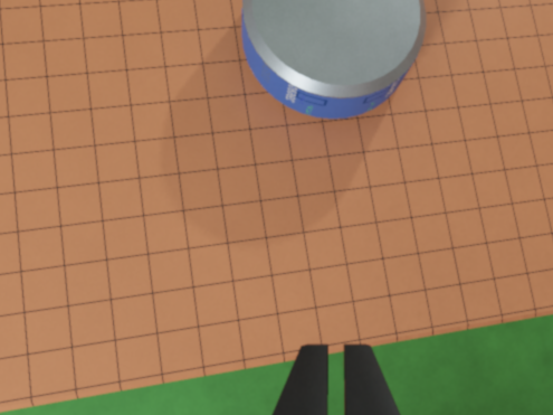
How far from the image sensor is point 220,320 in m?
0.286

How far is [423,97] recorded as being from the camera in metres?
0.316

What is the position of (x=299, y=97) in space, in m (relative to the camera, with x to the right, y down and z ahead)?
(0.011, -0.050, 0.289)

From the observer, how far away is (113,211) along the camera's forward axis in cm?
29.4

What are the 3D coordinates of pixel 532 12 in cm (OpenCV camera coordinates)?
(13.8, -10.5, 33.1)

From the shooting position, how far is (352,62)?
280 mm

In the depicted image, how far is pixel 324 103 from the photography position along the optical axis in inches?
11.32

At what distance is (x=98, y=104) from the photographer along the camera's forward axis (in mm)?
305

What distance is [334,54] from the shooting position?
0.918 feet

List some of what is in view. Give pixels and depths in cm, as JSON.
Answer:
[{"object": "can", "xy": [332, 29], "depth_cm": 28.2}]

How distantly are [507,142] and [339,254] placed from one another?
10.6 centimetres

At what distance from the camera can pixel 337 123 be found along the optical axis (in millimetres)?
310
